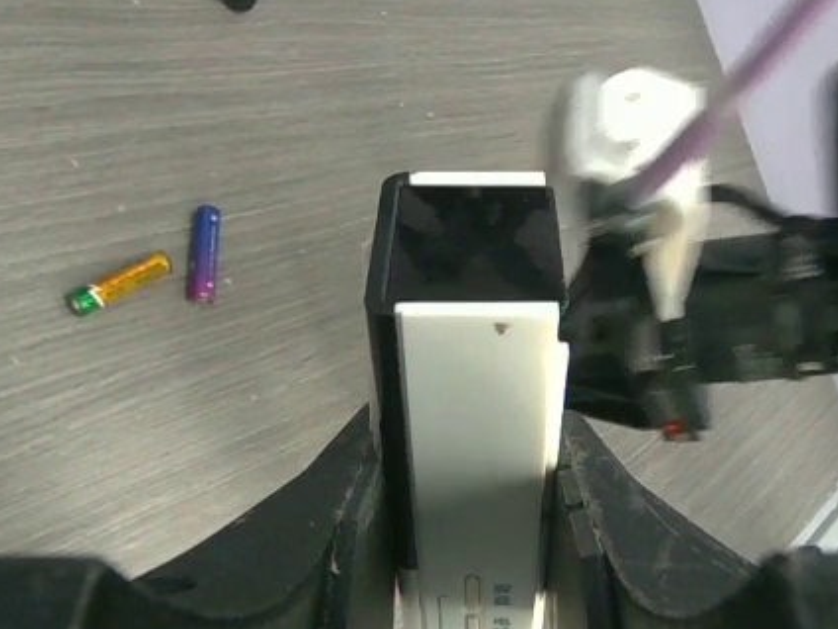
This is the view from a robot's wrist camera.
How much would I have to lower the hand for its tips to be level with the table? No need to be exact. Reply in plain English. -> To bring its tips level with the table, the hand must descend 22 centimeters.
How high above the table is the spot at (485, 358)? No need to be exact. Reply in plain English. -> Measured up from the table, the spot at (485, 358) is at 26 centimeters.
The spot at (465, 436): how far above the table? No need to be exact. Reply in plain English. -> Relative to the table, the height of the spot at (465, 436) is 25 centimeters.
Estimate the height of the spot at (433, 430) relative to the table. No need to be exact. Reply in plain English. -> The spot at (433, 430) is 25 centimeters above the table.
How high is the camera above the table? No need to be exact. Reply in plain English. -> The camera is 33 centimeters above the table.
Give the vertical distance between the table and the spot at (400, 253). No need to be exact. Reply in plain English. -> Measured up from the table, the spot at (400, 253) is at 26 centimeters.
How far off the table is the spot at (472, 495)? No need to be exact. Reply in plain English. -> Measured up from the table, the spot at (472, 495) is at 25 centimeters.
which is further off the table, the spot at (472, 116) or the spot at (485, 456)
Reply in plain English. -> Of the spot at (472, 116) and the spot at (485, 456), the spot at (485, 456) is higher.
